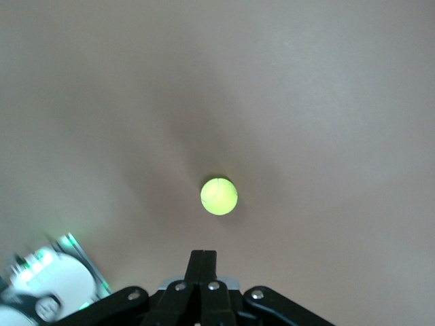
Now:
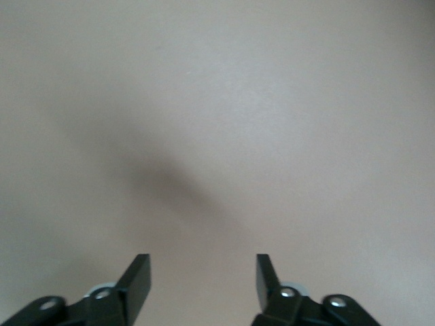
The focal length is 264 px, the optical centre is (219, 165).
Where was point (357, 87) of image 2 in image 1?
[395, 78]
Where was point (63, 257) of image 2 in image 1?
[160, 190]
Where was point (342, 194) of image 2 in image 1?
[371, 164]
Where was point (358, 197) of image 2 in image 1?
[385, 168]
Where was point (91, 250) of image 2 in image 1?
[178, 187]
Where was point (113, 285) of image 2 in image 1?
on the gripper
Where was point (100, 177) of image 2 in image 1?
[189, 137]
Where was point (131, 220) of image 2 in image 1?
[207, 169]
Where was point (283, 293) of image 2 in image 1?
on the gripper
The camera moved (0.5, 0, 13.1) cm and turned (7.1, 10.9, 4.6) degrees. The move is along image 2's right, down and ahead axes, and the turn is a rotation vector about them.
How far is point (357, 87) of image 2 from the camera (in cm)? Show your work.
Same point in image 1: (395, 78)
Lens distortion: small
With the camera's turn undone = (395, 78) rotated by (-7.1, -10.9, -4.6) degrees = (321, 109)
Shift in x = 321 - 357 = -36 px
Pixels from centre = 321 - 219 = 102 px
Depth = (focal length · move right - pixels from centre · move ahead) / shift = (264 · 0.5 - 102 · 13.1) / (-36) = (132 - 1336.2) / (-36) = -1204.2 / (-36) = 33.5 cm
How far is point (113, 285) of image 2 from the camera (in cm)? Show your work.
Same point in image 1: it moves with the camera, so can't triangulate
Depth ≈ 12.1 cm
